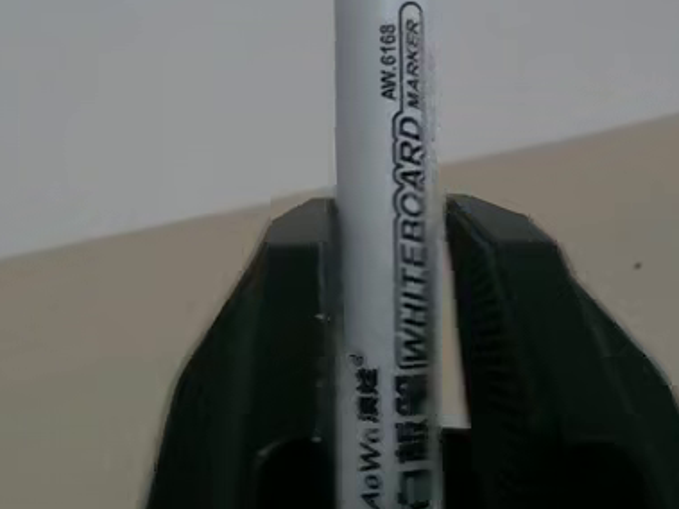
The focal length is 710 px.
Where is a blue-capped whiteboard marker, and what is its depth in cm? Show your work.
Pixel: (389, 483)
Endpoints: (337, 208), (437, 207)
Size in pixels = √((437 - 337)² + (208 - 207)²) = 100 px
Actual size ≈ 1.3 cm
Depth = focal length × actual size / size in pixels = 710 × 1.3 / 100 = 9.2 cm
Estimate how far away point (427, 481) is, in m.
0.086
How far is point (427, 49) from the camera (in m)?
0.096
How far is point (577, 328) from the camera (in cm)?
6.6
